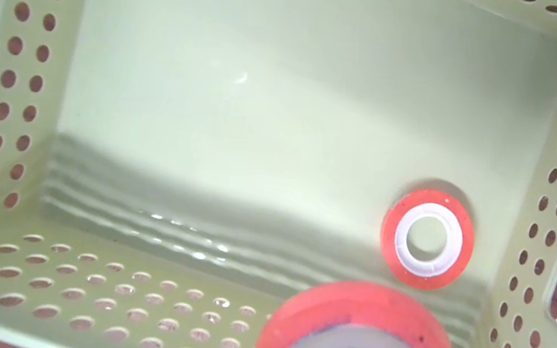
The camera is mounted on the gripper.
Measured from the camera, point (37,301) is 18 centimetres away.
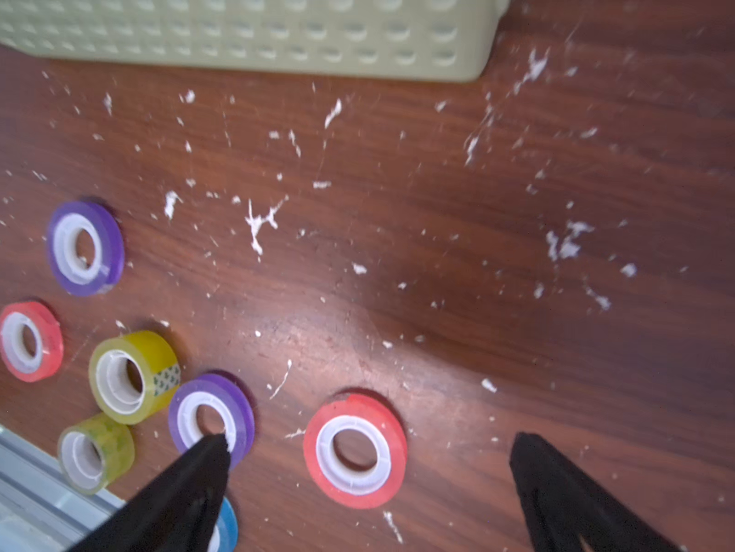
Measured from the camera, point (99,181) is 19 centimetres away.
